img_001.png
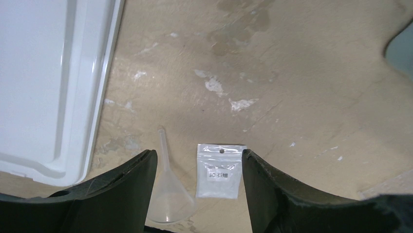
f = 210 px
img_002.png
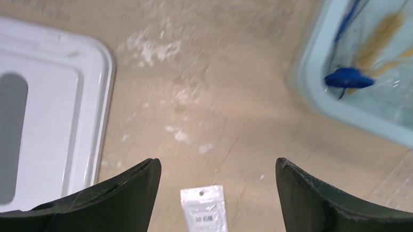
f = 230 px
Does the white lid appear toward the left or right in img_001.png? left
